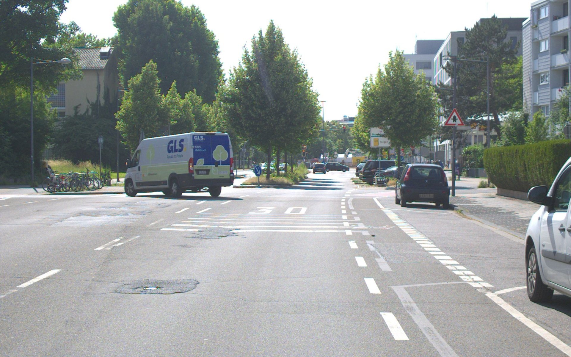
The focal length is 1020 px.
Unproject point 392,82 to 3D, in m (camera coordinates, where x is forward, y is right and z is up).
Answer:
(61.06, 6.53, 5.48)

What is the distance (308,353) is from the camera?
317 inches

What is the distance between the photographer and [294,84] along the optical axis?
202ft

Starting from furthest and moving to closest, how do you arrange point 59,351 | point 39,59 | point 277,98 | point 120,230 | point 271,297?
point 39,59, point 277,98, point 120,230, point 271,297, point 59,351

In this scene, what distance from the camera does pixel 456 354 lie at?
8.12m

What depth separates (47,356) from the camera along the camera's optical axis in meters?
7.92

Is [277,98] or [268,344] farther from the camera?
[277,98]

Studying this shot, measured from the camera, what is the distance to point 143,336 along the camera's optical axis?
879cm

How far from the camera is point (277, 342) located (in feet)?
28.2

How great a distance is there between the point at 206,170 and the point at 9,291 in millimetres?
28073

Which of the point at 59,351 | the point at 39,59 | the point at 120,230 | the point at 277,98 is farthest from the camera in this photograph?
the point at 39,59

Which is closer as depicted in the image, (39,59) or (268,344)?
(268,344)

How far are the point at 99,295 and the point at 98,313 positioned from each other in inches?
53.8

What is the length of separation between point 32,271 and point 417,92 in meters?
48.3

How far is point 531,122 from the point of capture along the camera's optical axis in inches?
2957

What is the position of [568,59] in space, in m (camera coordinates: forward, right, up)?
(79.79, 22.32, 8.99)

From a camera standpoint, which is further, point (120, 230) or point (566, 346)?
point (120, 230)

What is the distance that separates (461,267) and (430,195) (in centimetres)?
1905

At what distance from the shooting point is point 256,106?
6156 centimetres

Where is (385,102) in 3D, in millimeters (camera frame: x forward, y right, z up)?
(60533, 6036, 4259)

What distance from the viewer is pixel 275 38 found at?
61.7 m

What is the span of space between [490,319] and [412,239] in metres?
9.55

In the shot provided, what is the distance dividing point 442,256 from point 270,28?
156ft
